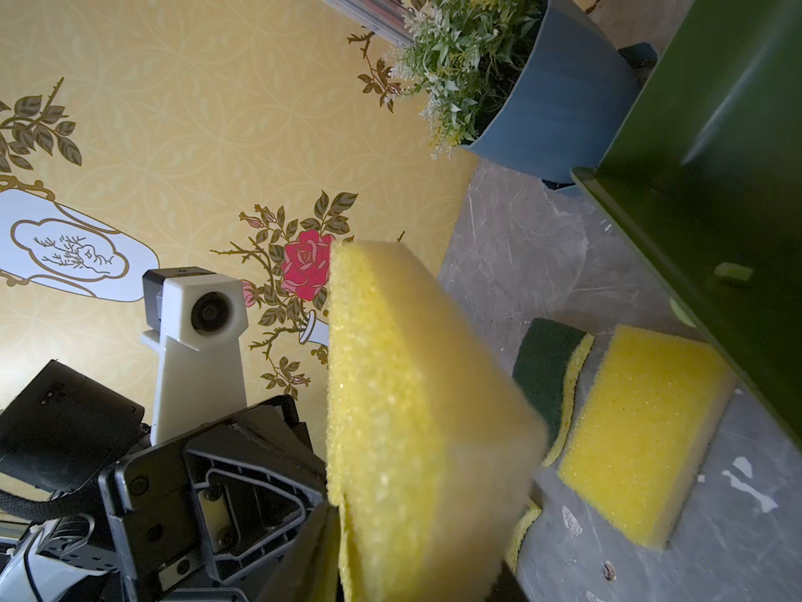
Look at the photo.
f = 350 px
How far does the pale sponge seen at (663,388) extend at its longest?
around 4.4 inches
Please give distance of the potted plant seen at (519,71) from the pale sponge seen at (663,388).
I'd say 10.0 inches.
I need to know which of the potted plant seen at (519,71) and the pale sponge seen at (663,388) is farther from the camera.
It's the potted plant.
